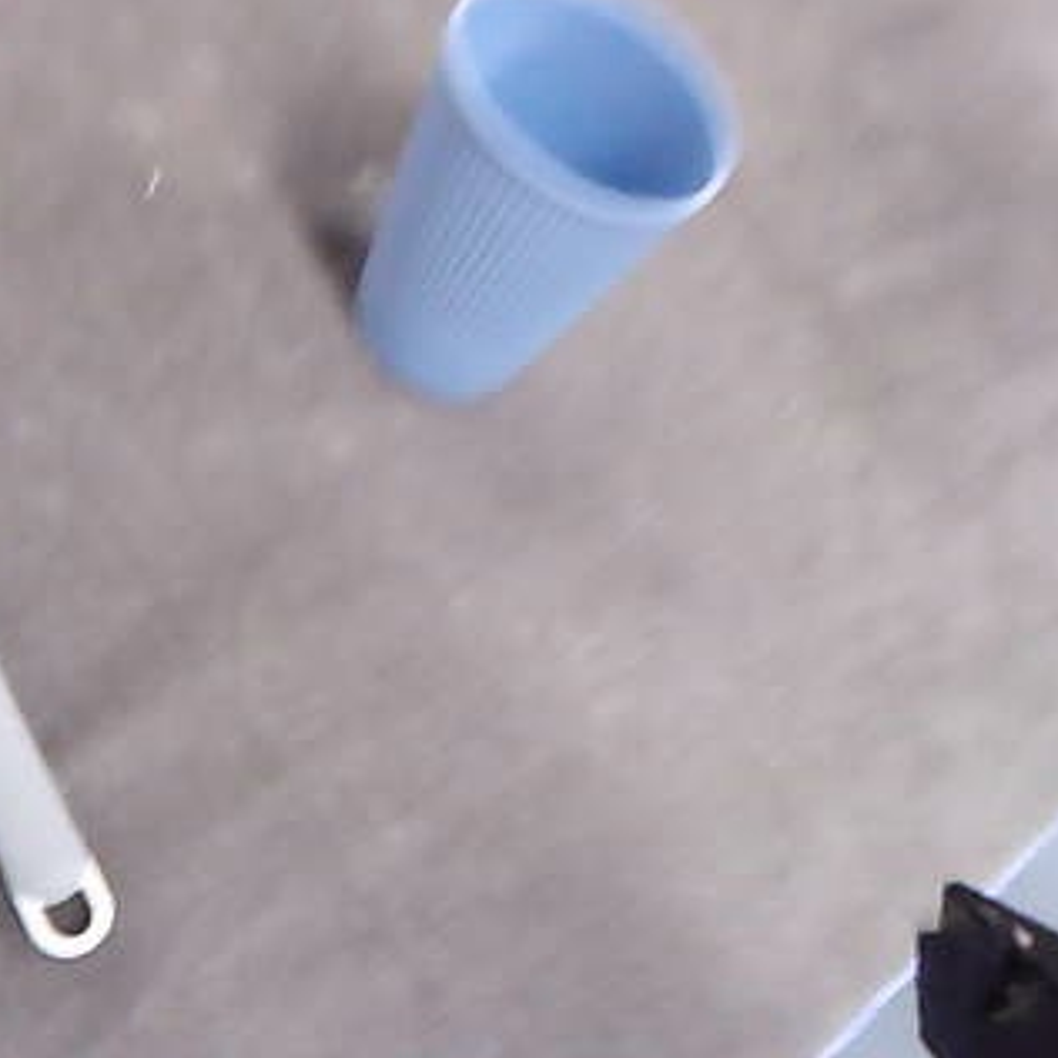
Operator: If I flick the handle sideways toward whichever left-or-right border of the image is closest, does it go left or right?
a. right b. left
Robot: b
Operator: To pass between the blue cup and the handle without going around either, which side of the handle should the fingers skim past, left or right?
a. right b. left
Robot: a
